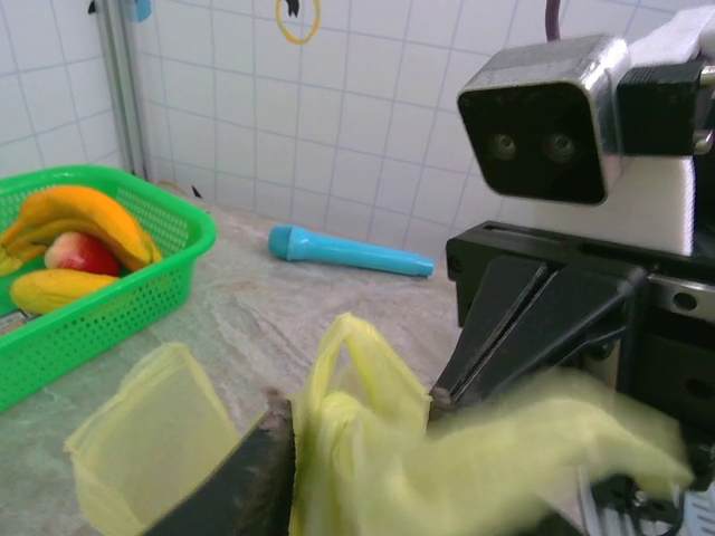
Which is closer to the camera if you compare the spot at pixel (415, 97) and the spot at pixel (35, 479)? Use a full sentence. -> Measured from the camera, the closer of the spot at pixel (415, 97) and the spot at pixel (35, 479) is the spot at pixel (35, 479).
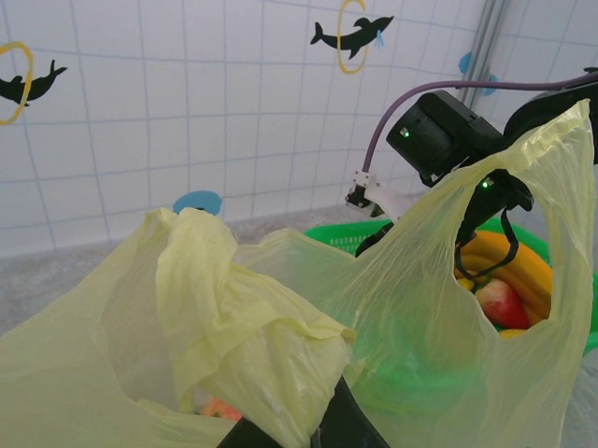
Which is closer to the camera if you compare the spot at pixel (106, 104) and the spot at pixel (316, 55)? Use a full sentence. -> Measured from the camera, the closer of the spot at pixel (106, 104) and the spot at pixel (316, 55) is the spot at pixel (106, 104).
